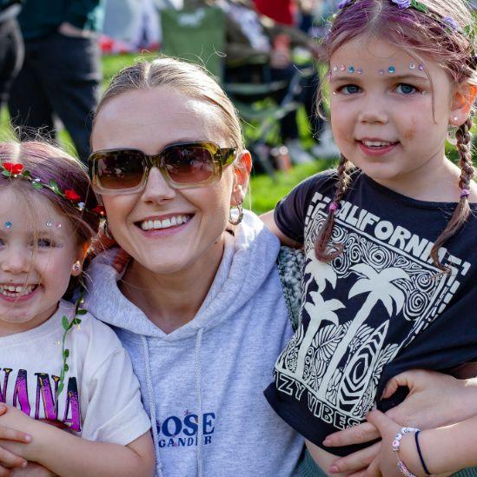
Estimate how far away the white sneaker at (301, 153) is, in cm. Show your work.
Edges: (288, 140), (307, 163)
Real size across the view: about 29.4 cm
Size in pixels = sqrt((307 - 288)^2 + (163 - 140)^2) = 30 px
Focal length: about 910 px
Depth = focal length * real size / size in pixels = 910 * 29.4 / 30 = 891.8 cm
